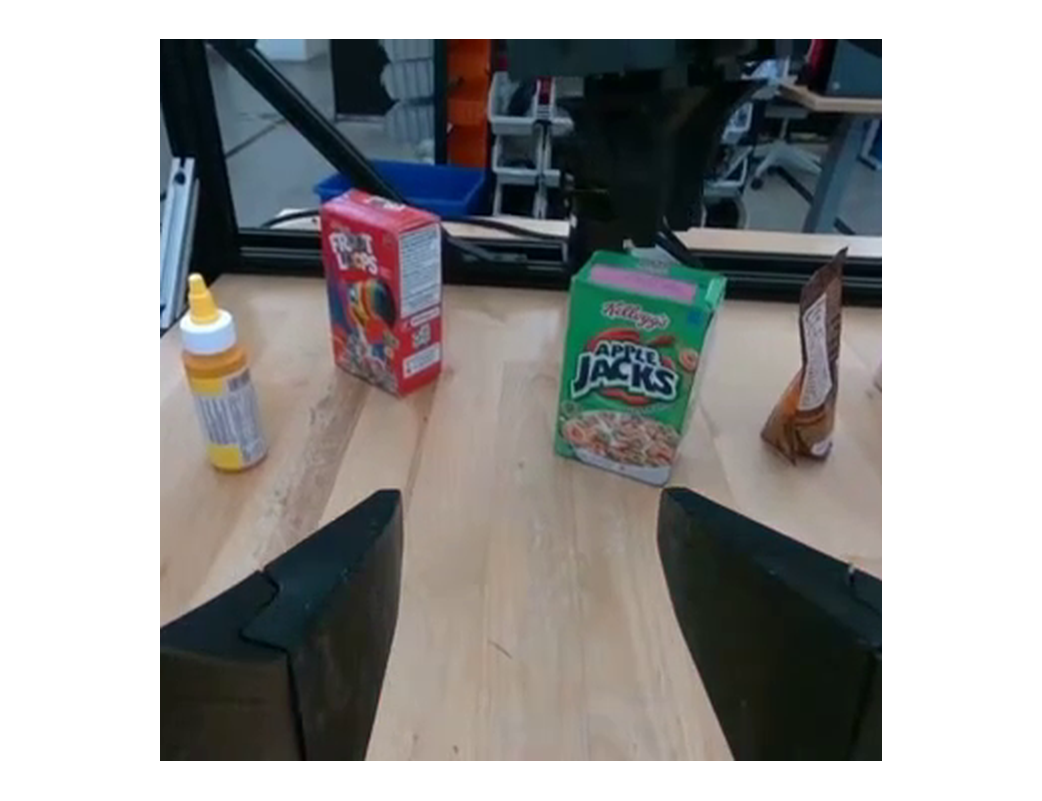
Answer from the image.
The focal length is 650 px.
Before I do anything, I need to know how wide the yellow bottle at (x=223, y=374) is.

3.3 cm

